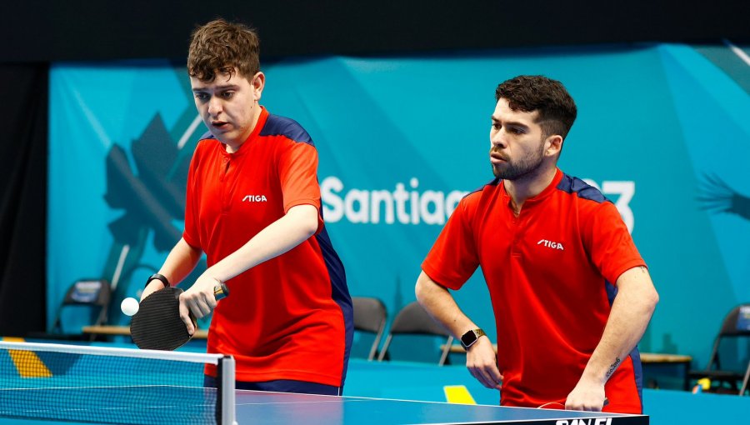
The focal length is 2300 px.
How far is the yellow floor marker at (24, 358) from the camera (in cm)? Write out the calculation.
Opposite edges: (5, 337), (38, 377)
True span parallel to the image plane ≈ 26.7 cm
Span in the image = √((38 − 5)² + (377 − 337)²) = 52 px
Depth = focal length × true span ÷ span in the image = 2300 × 26.7 ÷ 52 = 1181.0 cm
